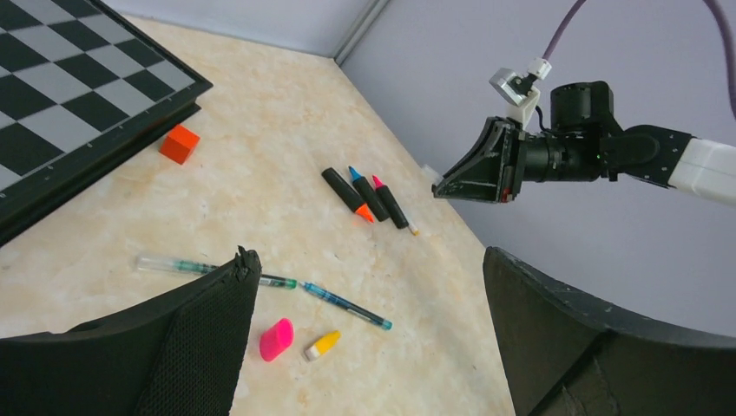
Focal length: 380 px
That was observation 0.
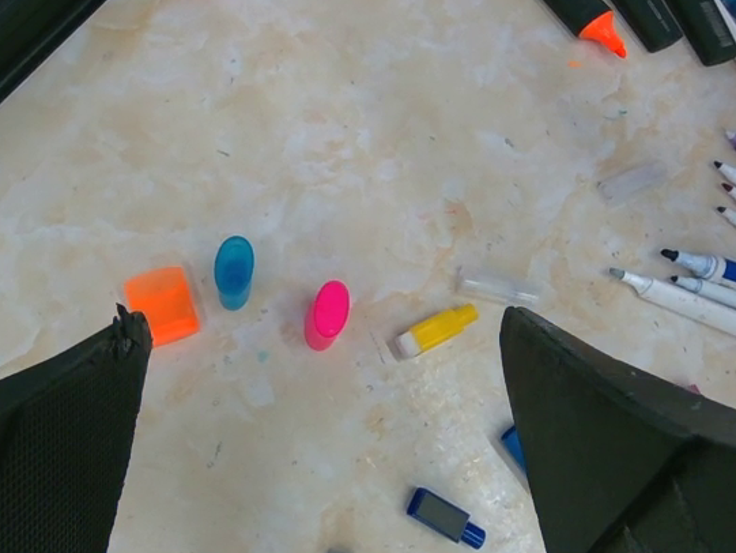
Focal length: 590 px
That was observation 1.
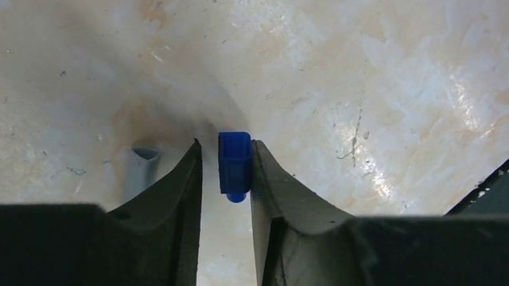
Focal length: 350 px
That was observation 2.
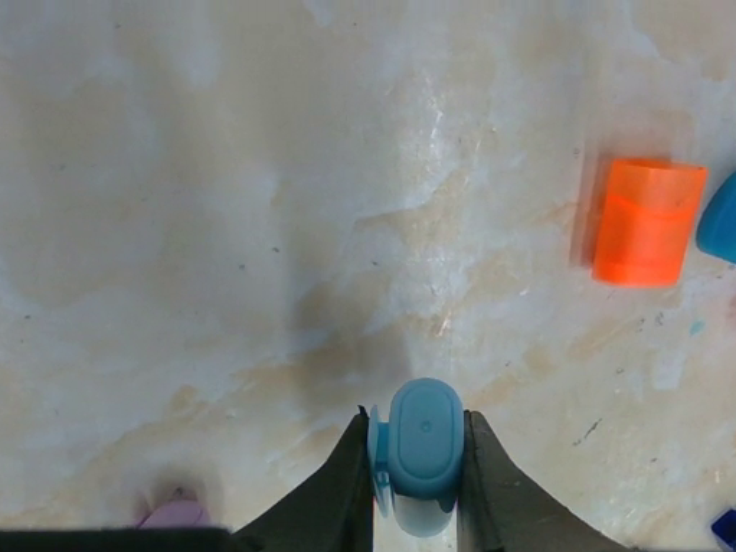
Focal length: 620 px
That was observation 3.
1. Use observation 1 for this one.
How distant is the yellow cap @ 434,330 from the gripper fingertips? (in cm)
13.6cm
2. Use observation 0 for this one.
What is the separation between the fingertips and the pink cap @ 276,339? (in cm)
19.4cm
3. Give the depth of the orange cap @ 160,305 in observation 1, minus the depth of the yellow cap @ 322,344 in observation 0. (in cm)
-8.8cm
